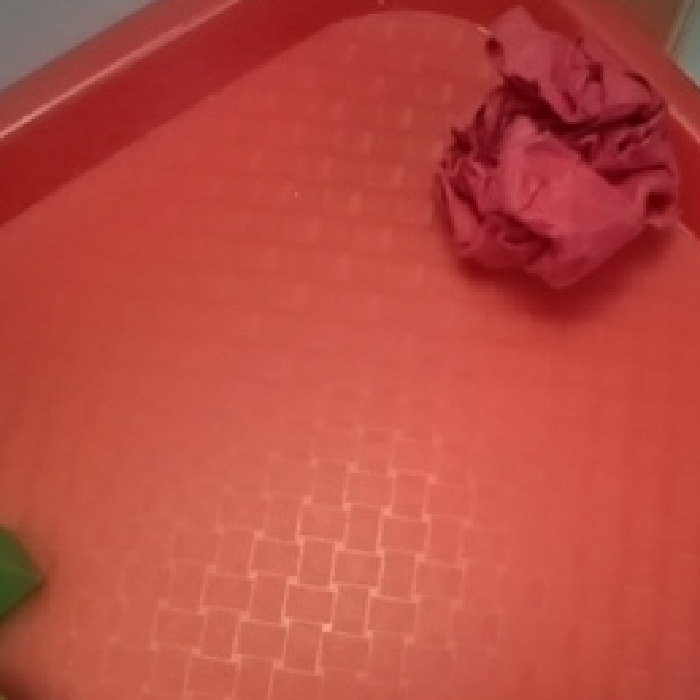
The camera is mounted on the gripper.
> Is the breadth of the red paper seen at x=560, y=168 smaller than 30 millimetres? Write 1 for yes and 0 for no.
0
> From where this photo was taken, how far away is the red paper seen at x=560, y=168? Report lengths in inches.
Roughly 6.7 inches
